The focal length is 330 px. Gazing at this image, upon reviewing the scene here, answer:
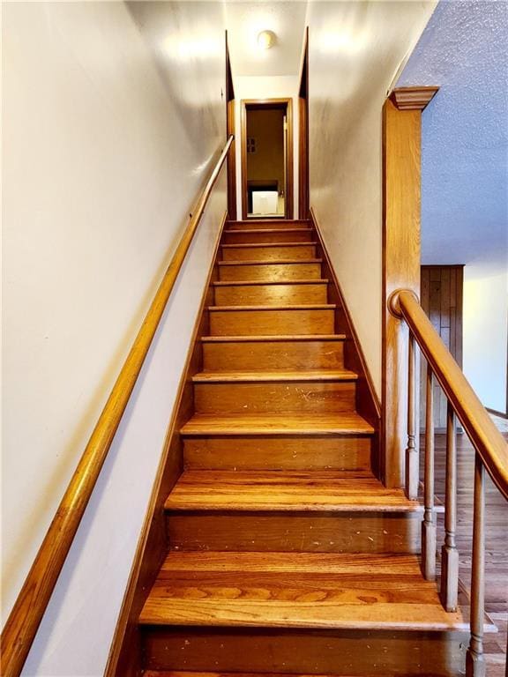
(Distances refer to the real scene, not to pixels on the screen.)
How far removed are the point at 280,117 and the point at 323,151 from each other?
376cm

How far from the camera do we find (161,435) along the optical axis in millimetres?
1214

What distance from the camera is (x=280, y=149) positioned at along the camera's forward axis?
6242mm

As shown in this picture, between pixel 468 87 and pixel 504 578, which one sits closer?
pixel 468 87

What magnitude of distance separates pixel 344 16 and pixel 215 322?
1.79m

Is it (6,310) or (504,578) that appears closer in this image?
(6,310)

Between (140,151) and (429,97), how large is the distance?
972mm

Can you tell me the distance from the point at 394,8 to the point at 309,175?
2705mm

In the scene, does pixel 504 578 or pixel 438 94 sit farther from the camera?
pixel 504 578

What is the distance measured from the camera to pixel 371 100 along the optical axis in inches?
52.4

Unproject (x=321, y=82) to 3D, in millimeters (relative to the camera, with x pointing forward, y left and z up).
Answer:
(2545, -522, 1980)

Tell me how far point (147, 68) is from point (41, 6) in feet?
1.82

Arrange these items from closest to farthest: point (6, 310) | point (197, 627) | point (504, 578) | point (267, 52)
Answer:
point (6, 310) → point (197, 627) → point (504, 578) → point (267, 52)

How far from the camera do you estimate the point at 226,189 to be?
10.9ft

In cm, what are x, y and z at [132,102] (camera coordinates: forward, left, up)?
(100, 37, 71)

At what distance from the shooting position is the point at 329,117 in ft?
7.33

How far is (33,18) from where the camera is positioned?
609 mm

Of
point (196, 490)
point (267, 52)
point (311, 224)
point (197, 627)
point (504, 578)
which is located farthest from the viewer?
point (267, 52)

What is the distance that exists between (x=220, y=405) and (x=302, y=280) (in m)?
1.07

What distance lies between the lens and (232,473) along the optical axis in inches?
54.4

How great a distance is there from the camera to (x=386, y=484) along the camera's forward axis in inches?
49.1

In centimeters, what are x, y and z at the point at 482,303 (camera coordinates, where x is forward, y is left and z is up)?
(552, -384, 58)

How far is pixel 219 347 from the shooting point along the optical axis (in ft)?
6.10
